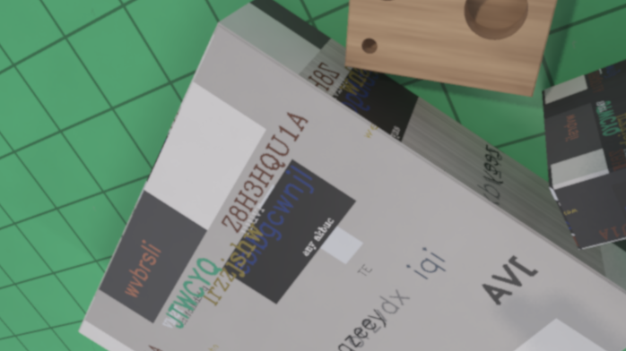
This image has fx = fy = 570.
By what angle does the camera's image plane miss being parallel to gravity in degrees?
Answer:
53°.
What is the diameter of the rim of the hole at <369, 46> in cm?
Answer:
0.6cm.
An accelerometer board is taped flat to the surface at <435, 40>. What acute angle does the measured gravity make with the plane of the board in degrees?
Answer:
90°.
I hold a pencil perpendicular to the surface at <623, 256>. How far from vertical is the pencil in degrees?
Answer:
90°.
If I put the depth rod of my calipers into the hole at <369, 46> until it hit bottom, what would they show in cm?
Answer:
0.6cm.
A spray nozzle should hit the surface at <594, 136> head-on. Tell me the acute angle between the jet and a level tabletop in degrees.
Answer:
0°.
